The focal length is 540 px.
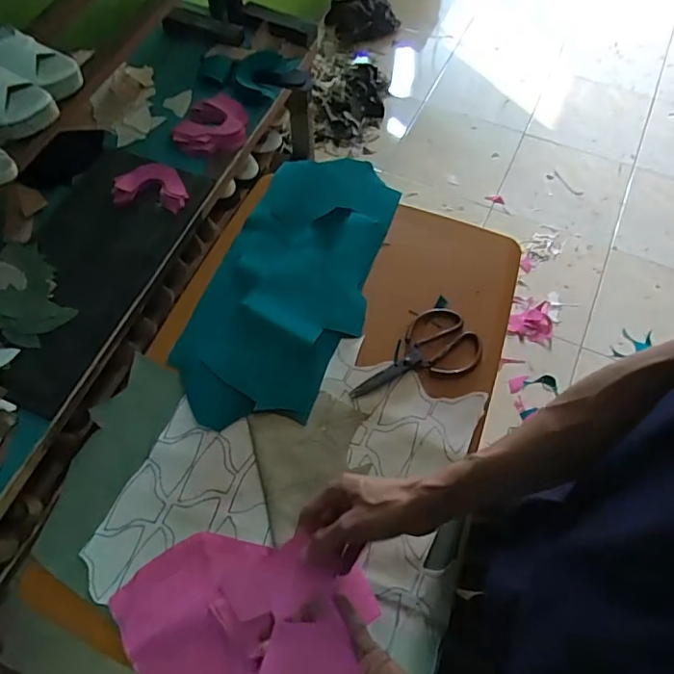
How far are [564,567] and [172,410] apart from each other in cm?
54.0

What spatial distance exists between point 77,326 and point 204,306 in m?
0.364

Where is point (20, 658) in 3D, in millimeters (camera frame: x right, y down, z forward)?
(-701, 712, 1197)

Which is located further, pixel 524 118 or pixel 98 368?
pixel 524 118

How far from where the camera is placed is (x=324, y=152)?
1950 millimetres

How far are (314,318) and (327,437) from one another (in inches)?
7.12

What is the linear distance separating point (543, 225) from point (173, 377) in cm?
142.0

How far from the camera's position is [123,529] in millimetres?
676

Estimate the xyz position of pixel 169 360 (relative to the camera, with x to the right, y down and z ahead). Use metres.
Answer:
(-0.240, 0.034, 0.775)

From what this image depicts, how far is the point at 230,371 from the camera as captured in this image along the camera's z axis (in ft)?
2.493

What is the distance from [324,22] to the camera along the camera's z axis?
7.272 feet

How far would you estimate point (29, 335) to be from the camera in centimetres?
90.3

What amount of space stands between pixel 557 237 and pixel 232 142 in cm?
113.6

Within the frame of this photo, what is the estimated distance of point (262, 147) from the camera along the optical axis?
1.426 m

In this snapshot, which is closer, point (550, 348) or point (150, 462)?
point (150, 462)

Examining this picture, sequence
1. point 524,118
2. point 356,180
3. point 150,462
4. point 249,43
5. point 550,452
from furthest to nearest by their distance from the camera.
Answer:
point 524,118 → point 249,43 → point 356,180 → point 150,462 → point 550,452

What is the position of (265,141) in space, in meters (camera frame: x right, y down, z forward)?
(-0.188, -0.513, 1.413)

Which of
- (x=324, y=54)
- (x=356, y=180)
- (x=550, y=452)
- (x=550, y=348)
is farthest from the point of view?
(x=324, y=54)

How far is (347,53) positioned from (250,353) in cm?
187.4

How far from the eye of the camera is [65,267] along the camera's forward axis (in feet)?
3.295

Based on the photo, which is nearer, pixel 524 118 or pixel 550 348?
pixel 550 348

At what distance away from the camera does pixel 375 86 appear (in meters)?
1.979

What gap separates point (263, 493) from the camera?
2.256 feet
